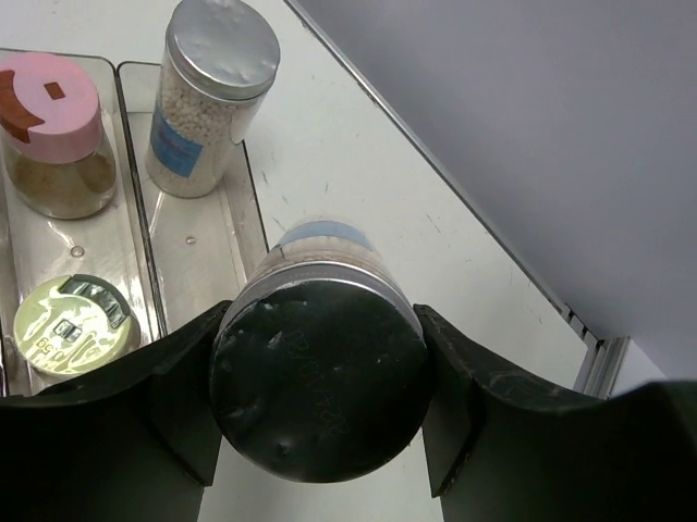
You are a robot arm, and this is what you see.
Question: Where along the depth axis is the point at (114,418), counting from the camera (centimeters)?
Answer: 6.8 centimeters

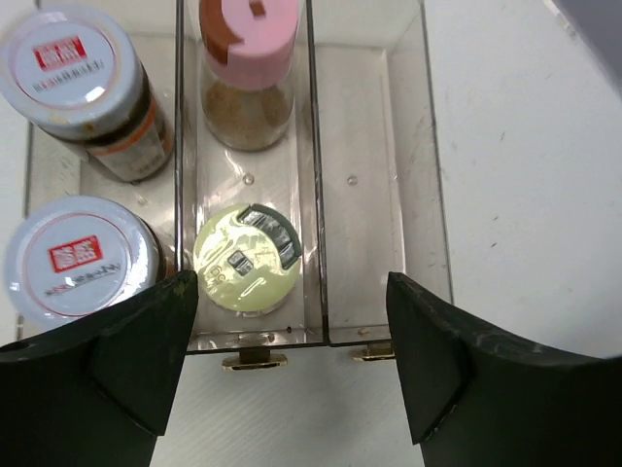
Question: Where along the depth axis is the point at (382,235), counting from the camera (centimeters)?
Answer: 29.0 centimeters

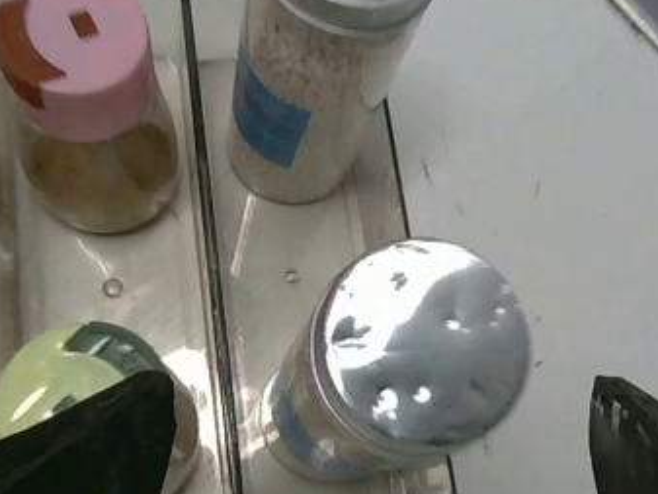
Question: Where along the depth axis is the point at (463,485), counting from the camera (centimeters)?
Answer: 33.7 centimeters

